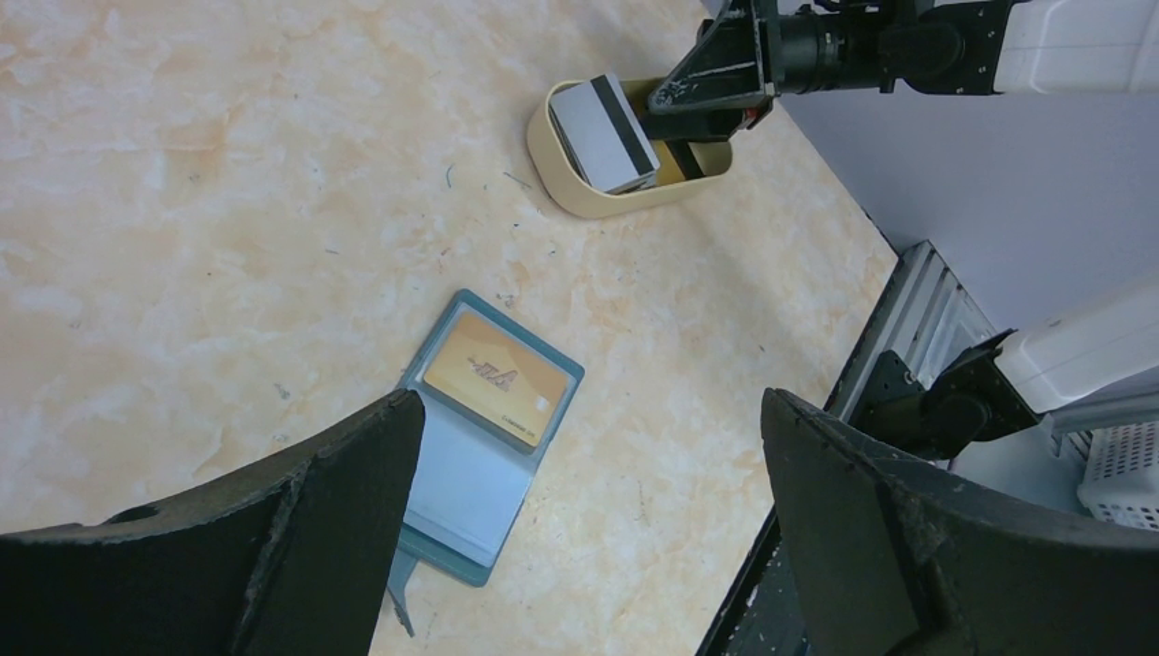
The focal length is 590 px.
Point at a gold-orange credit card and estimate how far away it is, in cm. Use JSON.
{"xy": [488, 372], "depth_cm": 38.1}
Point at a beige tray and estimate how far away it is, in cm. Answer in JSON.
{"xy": [589, 204], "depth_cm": 45.4}
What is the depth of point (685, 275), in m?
0.51
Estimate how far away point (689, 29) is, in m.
0.63
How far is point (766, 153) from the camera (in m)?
0.63
